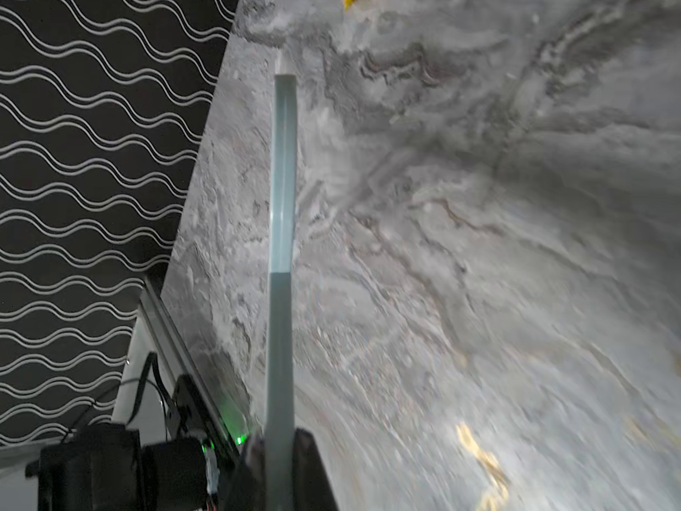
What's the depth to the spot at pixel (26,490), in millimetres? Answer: 240
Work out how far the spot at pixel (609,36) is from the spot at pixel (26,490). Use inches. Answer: 16.9
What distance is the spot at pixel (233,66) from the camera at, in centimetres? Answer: 41.9
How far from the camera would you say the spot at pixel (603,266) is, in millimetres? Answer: 176
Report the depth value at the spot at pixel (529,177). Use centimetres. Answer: 19.8
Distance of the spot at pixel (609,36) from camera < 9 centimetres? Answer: No.
